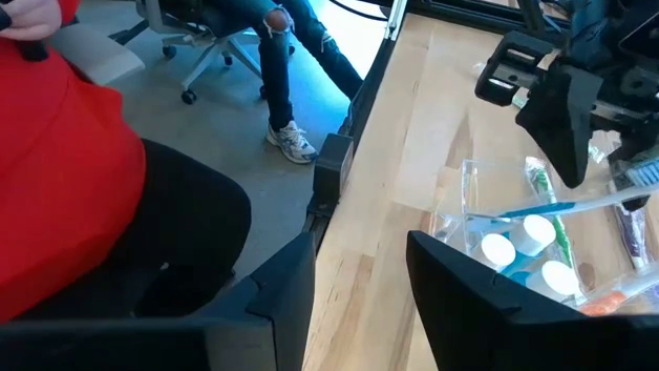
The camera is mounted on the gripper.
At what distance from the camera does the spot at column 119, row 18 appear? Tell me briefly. 1.915 meters.
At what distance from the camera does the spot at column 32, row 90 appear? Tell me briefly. 0.388 meters.
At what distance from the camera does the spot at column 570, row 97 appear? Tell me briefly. 0.226 meters.
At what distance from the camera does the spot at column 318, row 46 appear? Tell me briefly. 1.442 meters.
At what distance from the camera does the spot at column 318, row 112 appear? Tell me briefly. 1.588 meters.
